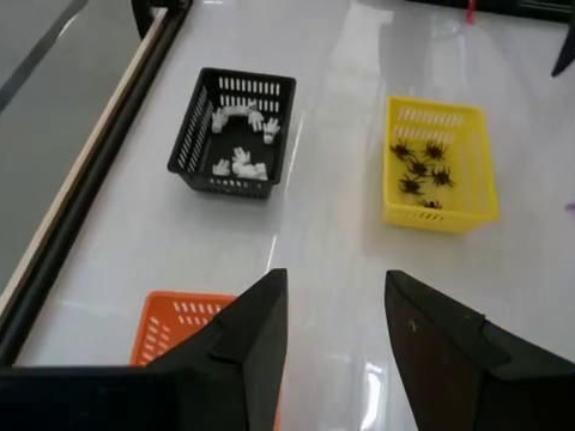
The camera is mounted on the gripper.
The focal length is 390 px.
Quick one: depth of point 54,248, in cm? Its depth is about 39.0 centimeters.
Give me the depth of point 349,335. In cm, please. Around 36.1 centimeters.
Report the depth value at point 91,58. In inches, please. I'd estimate 73.7 inches.
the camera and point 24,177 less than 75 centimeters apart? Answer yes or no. No.
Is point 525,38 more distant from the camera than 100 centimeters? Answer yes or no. No.
